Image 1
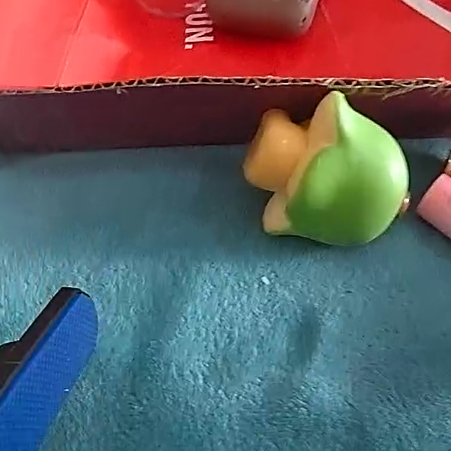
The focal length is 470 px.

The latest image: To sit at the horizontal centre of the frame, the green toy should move left.
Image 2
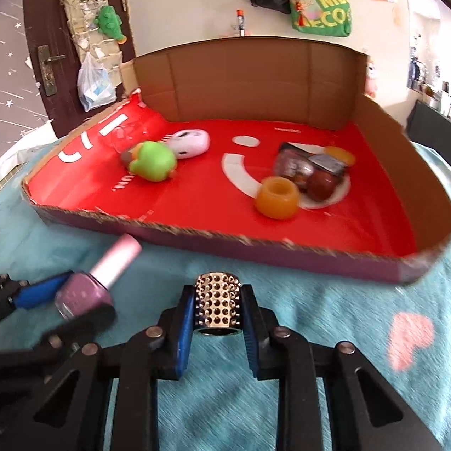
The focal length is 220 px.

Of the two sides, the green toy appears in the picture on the left.
